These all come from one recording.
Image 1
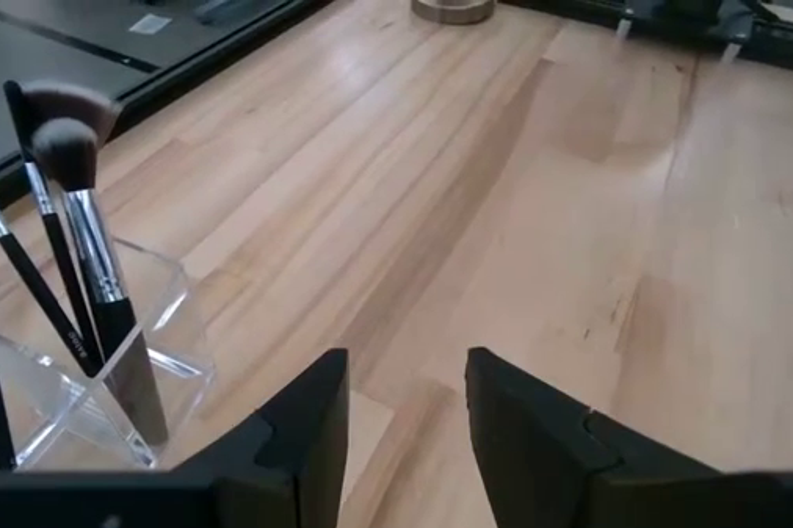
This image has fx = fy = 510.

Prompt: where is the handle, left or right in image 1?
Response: Left

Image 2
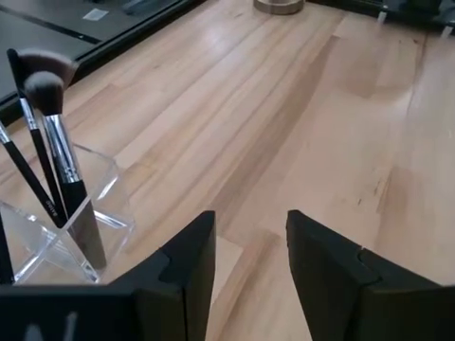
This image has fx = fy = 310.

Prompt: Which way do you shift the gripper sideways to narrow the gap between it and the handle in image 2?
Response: Left

